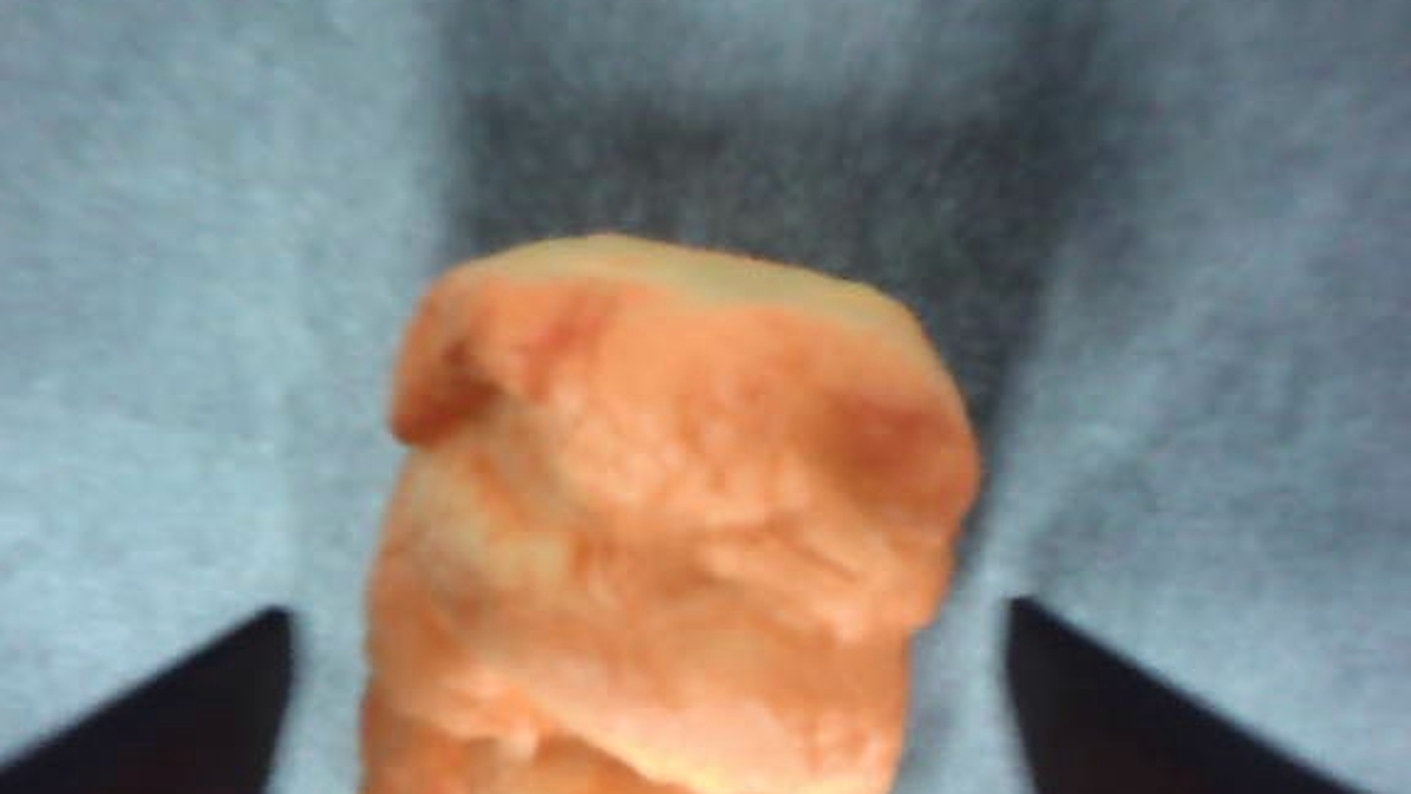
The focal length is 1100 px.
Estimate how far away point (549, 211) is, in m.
0.129
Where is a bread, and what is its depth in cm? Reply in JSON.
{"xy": [665, 645], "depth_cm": 8.7}
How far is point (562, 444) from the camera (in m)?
0.089
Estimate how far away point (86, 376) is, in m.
0.148
